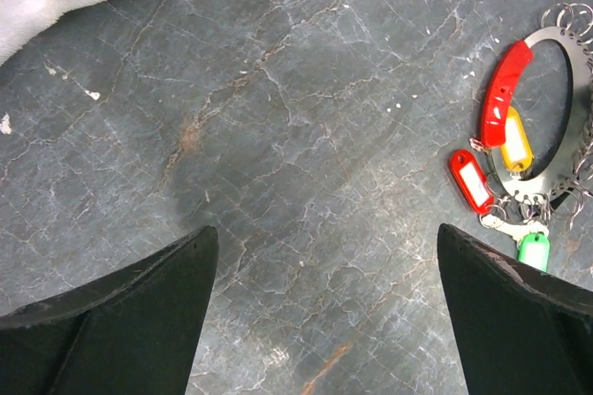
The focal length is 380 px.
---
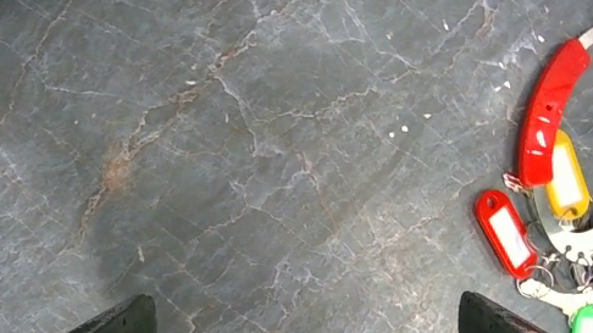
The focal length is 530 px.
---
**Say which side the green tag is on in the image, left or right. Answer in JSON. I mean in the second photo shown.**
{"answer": "right"}

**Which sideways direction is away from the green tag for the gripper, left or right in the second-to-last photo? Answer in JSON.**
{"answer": "left"}

